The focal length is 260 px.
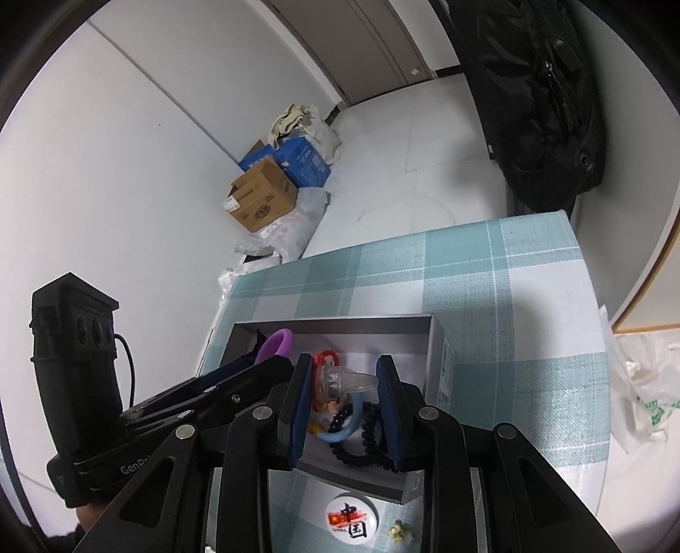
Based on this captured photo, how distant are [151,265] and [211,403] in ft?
3.353

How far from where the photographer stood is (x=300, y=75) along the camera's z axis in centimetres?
157.6

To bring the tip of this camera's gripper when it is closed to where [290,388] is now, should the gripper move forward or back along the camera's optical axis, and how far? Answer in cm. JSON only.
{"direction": "back", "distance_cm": 3.8}

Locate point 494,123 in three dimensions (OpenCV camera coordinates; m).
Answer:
(0.208, -0.241, 0.268)

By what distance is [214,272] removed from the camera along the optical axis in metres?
1.069

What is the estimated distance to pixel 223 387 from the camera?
113mm

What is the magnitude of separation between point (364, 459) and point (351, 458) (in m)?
0.011

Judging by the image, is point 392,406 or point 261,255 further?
point 261,255

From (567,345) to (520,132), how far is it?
0.271 m

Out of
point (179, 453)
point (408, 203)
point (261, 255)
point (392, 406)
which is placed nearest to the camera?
point (179, 453)

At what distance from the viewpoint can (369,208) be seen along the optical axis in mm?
1023

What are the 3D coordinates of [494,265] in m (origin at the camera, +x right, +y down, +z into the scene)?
(0.120, -0.024, 0.187)

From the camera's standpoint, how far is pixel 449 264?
213mm

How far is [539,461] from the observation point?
0.047 meters

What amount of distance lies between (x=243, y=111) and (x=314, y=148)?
0.517 metres

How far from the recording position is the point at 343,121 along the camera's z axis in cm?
181.7

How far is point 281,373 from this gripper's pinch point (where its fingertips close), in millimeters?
39

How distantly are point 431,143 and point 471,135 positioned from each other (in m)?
0.202

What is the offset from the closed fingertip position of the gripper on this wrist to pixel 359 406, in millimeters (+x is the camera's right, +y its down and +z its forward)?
(8, 42, 43)

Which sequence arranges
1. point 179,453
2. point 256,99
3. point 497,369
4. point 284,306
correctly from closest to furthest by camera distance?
1. point 179,453
2. point 497,369
3. point 284,306
4. point 256,99

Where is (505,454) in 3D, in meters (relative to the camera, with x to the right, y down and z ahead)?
(0.045, 0.045, 0.054)

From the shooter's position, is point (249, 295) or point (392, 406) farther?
point (249, 295)

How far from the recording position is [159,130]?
2.507ft

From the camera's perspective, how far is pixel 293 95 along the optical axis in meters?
1.517

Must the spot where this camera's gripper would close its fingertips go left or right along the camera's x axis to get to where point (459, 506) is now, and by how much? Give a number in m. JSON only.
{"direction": "right", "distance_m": 0.024}

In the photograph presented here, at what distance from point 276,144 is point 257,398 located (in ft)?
4.475
